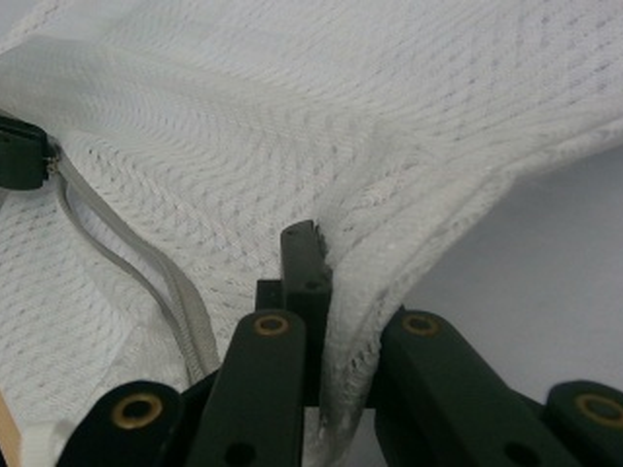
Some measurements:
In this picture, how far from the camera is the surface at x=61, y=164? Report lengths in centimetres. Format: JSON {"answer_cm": 20.8}
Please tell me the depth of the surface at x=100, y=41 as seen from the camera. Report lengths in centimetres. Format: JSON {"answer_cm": 25.5}
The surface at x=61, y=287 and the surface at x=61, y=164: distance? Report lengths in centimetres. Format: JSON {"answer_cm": 6.7}
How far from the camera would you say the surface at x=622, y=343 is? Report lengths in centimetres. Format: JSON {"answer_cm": 10.3}
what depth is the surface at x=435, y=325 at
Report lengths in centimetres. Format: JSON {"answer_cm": 7.4}
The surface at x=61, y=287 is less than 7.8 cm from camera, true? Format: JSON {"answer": false}
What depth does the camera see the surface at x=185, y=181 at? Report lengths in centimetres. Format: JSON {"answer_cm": 16.9}
